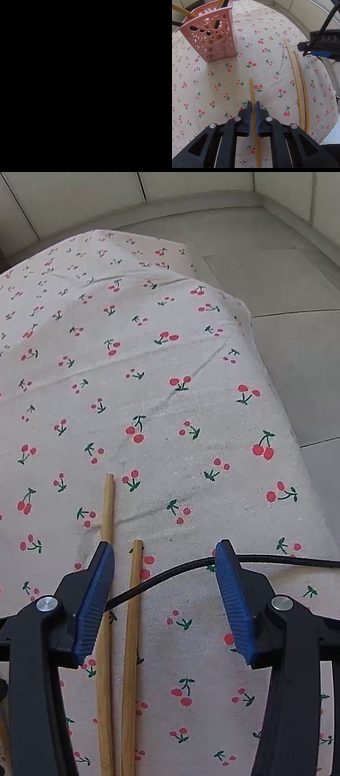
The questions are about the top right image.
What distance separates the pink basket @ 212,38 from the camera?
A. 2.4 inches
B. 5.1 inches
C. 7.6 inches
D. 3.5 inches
D.
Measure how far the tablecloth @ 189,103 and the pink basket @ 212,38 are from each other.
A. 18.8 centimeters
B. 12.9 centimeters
B.
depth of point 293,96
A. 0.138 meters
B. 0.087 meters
A.
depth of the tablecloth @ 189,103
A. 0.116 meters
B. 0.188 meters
A.
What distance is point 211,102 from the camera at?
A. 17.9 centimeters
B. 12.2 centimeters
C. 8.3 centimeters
B.
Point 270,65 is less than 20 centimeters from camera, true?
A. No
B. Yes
B.
